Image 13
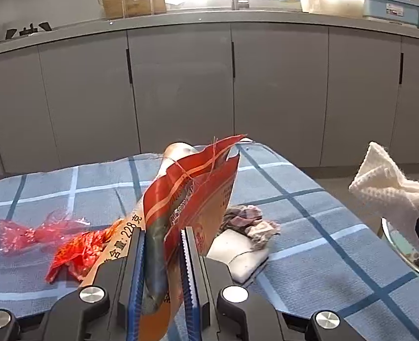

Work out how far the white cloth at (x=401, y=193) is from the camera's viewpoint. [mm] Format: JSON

{"estimate_mm": 186}

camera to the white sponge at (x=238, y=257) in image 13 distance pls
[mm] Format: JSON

{"estimate_mm": 296}

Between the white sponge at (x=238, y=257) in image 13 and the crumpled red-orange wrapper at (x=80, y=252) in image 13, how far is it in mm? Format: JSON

{"estimate_mm": 162}

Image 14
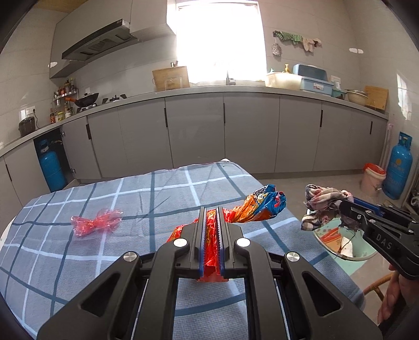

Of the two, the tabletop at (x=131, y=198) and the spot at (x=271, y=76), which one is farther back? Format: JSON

{"estimate": "spot at (x=271, y=76)"}

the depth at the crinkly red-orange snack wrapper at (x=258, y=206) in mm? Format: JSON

{"estimate_mm": 157}

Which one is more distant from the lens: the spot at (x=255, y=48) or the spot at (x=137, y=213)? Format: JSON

{"estimate": "spot at (x=255, y=48)"}

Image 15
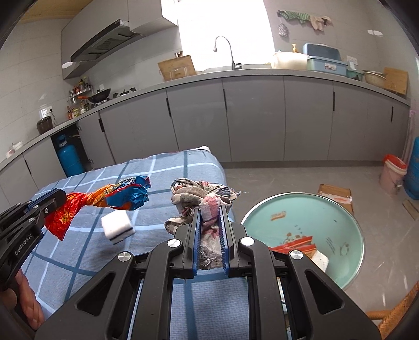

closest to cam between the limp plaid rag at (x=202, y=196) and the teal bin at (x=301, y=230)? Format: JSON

{"estimate": "limp plaid rag"}

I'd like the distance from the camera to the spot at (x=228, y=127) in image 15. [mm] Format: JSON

{"estimate_mm": 1133}

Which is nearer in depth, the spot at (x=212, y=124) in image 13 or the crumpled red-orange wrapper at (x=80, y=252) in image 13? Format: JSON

{"estimate": "crumpled red-orange wrapper at (x=80, y=252) in image 13"}

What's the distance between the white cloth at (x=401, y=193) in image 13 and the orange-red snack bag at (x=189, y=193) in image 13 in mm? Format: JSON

{"estimate_mm": 155}

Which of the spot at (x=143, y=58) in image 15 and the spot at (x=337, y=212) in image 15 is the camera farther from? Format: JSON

{"estimate": "spot at (x=143, y=58) in image 15"}

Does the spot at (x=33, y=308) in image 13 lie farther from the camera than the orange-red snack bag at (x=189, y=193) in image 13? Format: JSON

{"estimate": true}

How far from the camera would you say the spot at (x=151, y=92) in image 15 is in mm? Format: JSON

{"estimate_mm": 1097}

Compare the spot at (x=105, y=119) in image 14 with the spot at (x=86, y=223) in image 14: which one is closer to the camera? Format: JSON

{"estimate": "spot at (x=86, y=223) in image 14"}

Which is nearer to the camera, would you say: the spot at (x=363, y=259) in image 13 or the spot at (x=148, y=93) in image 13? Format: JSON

{"estimate": "spot at (x=363, y=259) in image 13"}

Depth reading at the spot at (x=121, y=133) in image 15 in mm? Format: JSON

{"estimate_mm": 1358}

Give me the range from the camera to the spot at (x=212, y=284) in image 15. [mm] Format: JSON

{"estimate_mm": 159}

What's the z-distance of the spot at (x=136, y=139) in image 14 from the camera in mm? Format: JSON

{"estimate_mm": 1208}

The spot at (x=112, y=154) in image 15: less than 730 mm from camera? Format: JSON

{"estimate": false}

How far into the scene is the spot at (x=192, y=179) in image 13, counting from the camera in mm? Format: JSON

{"estimate_mm": 147}

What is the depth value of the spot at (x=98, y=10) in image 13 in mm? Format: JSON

{"estimate_mm": 1533}

